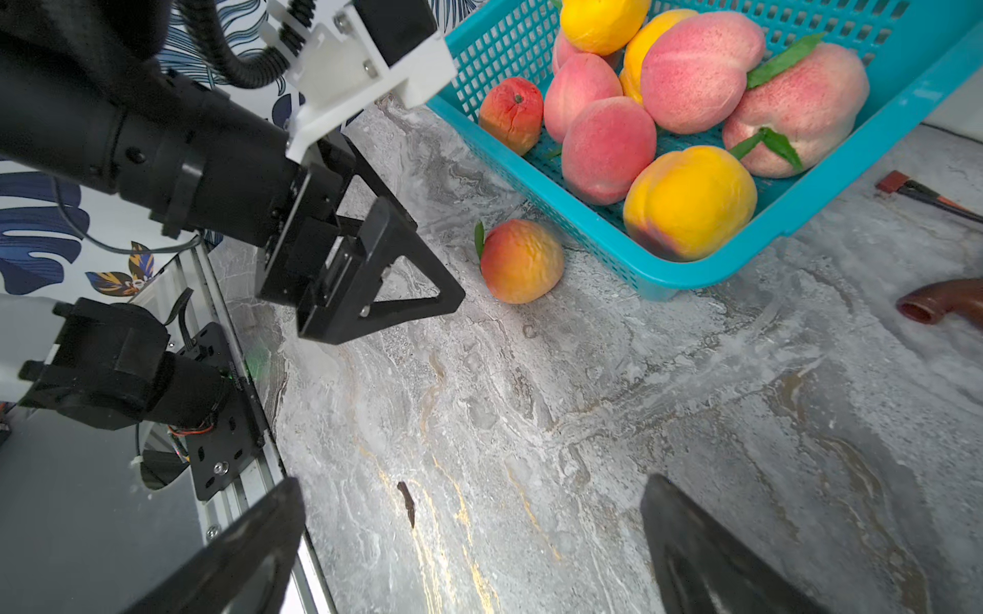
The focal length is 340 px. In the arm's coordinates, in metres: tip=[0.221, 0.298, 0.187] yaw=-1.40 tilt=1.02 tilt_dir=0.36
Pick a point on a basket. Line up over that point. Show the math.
Basket: pixel (875, 26)
Spot straight below the gripper: (552, 510)
Offset right in the picture ~ 0.255 m
Offset up in the picture ~ 0.266 m
Picture right, in the arm's axes = (cos(yaw), sin(yaw)) = (cos(-1.40), sin(-1.40)) = (0.170, -0.985)
Picture up, in the arm's axes = (-sin(yaw), cos(yaw)) = (0.985, 0.170)
Move = offset right * picture right + offset up * picture up = 0.255 * (0.170, -0.985) + 0.266 * (0.985, 0.170) = (0.305, -0.206) m
Target = tip + move = (0.221, 0.298) + (0.305, -0.206) = (0.526, 0.092) m
Distance to move = sqrt(0.305**2 + (-0.206)**2) = 0.368 m
Already lined up (within 0.02 m)? 0.368 >= 0.02, so no
